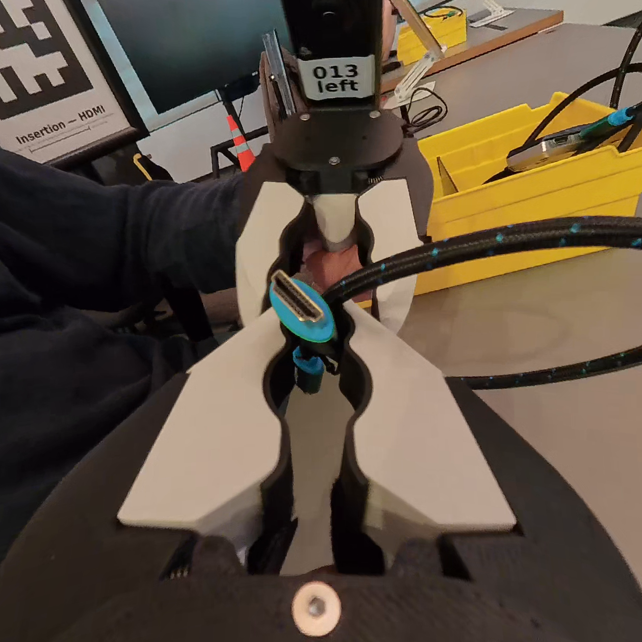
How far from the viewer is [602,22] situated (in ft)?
13.546

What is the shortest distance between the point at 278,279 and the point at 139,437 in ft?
0.177

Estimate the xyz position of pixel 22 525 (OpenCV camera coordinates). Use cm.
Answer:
(-18.5, 12.8, 23.6)

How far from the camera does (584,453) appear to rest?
239 mm

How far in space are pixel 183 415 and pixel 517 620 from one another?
65 millimetres

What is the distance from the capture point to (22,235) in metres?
0.361

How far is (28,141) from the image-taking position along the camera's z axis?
62.0 centimetres

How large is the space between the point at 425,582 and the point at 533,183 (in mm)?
365

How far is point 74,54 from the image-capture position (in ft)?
2.101

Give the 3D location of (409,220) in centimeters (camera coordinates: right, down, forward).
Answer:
(4.3, -4.8, 19.7)

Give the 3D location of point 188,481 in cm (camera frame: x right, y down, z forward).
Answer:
(-2.3, 2.9, 6.8)

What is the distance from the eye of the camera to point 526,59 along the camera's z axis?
1.213 metres

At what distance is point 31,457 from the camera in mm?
255

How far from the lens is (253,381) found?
92mm

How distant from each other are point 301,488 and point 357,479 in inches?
9.30

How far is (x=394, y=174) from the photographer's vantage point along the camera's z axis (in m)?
0.214
